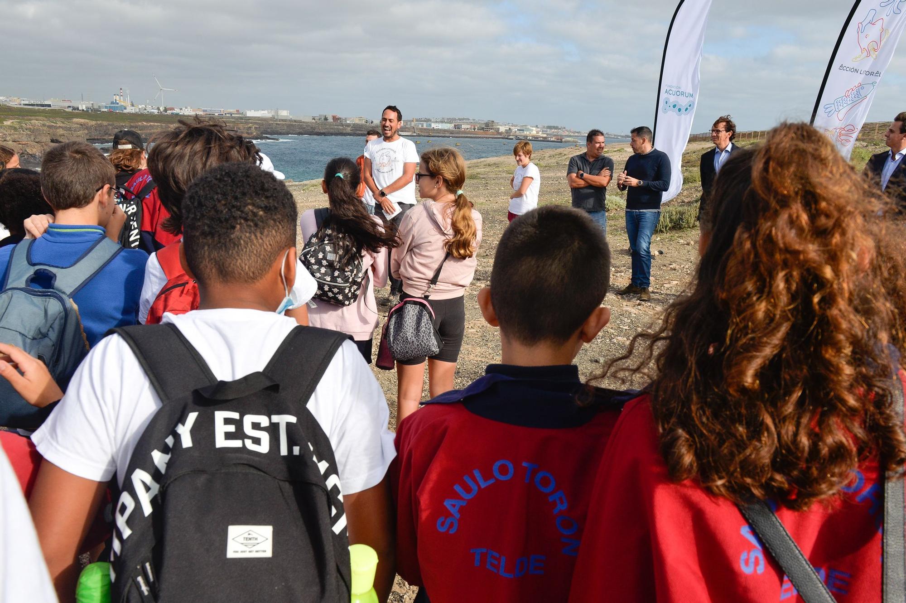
<question>I'd like the real length of the black backpack seen at (x=330, y=265), please. Reply in plain English.</question>
<answer>At full length, the black backpack seen at (x=330, y=265) measures close to 35 cm.</answer>
<question>the depth at the black backpack seen at (x=330, y=265)? Reply in plain English.</question>
<answer>The black backpack seen at (x=330, y=265) lies at roughly 248 cm from the camera.</answer>
<question>Need depth of the red backpack seen at (x=174, y=287) from the camera. Reply in plain English.</question>
<answer>In this image, the depth of the red backpack seen at (x=174, y=287) is roughly 167 cm.</answer>
